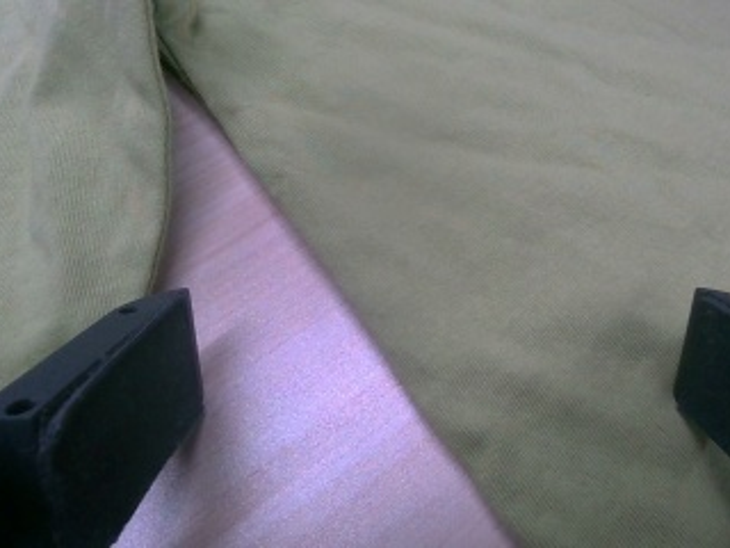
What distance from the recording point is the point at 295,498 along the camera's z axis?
0.089m

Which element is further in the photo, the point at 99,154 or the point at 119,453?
the point at 99,154

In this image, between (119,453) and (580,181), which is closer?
(119,453)

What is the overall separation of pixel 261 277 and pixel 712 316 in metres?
0.085

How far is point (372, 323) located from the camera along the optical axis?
0.340ft

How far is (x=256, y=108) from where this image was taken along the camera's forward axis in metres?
0.130

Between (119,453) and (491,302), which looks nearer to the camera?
(119,453)

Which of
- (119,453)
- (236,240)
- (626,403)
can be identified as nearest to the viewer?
(119,453)

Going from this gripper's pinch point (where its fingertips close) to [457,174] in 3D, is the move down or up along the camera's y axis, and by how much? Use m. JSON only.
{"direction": "up", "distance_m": 0.031}

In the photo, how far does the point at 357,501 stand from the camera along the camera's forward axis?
0.089 metres

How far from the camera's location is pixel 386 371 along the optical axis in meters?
0.099

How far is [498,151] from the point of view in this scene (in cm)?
12.2

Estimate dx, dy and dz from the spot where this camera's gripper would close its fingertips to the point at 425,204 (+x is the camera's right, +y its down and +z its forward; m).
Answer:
(-0.001, -0.023, 0.004)

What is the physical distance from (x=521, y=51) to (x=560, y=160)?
4.0cm

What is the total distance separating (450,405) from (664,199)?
2.87 inches

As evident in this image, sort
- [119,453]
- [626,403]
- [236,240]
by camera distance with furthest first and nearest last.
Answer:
[236,240] → [626,403] → [119,453]

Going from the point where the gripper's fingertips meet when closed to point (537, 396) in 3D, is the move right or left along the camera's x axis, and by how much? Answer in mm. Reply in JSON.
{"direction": "right", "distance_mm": 18}

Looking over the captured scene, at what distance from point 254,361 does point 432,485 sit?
4.2 centimetres

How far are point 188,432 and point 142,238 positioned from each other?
0.138 feet

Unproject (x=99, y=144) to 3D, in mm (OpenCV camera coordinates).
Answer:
(-64, -31, 122)

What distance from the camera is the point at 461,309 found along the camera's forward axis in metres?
0.104

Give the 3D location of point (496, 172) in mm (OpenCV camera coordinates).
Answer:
(32, -25, 119)

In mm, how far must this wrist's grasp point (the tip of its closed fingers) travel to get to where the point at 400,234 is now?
17

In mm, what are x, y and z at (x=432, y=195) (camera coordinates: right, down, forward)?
(16, -19, 117)

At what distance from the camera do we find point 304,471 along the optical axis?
91mm

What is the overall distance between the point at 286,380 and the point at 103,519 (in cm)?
4.2

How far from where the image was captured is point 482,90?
132mm
